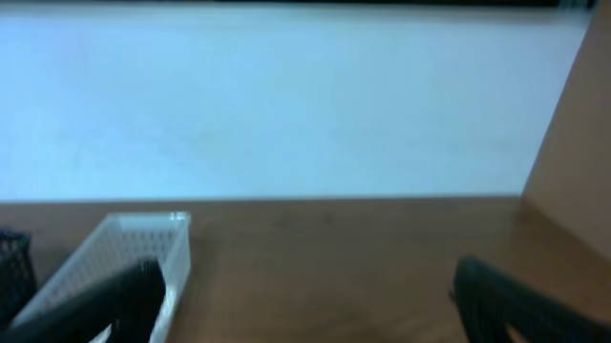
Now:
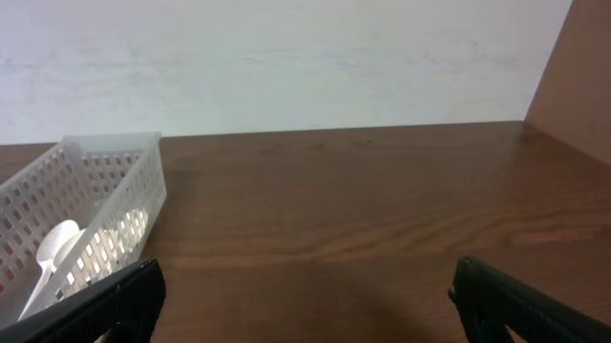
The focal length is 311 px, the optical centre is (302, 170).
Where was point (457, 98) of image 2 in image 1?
[457, 174]
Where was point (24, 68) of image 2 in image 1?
[74, 139]
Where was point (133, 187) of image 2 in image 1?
[168, 273]
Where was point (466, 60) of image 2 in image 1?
[465, 142]
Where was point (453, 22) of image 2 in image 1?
[453, 110]
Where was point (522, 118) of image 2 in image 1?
[520, 193]
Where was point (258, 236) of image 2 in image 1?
[271, 316]
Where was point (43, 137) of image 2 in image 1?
[81, 196]
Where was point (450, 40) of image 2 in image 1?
[449, 125]
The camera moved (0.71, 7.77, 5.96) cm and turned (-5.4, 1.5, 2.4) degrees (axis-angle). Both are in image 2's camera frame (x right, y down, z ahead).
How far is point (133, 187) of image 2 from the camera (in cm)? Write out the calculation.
Match in image 1: (168, 273)
Lens distortion: small
With the camera's turn undone = (168, 273) rotated by (5.4, -1.5, -2.4) degrees = (166, 248)
Shift in y = 248 - 187 = 61 px
Pixels from centre = 248 - 170 = 78 px
Depth = (focal length * move down - pixels from centre * move ahead) / shift = (311 * 7.77 - 78 * 5.96) / 61 = (2416.47 - 464.88) / 61 = 1951.59 / 61 = 32.0 cm
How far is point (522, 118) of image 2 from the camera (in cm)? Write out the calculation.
Match in image 1: (520, 193)
Lens distortion: small
With the camera's turn undone = (520, 193) rotated by (5.4, -1.5, -2.4) degrees = (508, 155)
Shift in y = 155 - 118 = 37 px
Pixels from centre = 155 - 170 = -15 px
Depth = (focal length * move down - pixels from centre * move ahead) / shift = (311 * 7.77 - (-15) * 5.96) / 37 = (2416.47 - (-89.4)) / 37 = 2505.87 / 37 = 67.7 cm
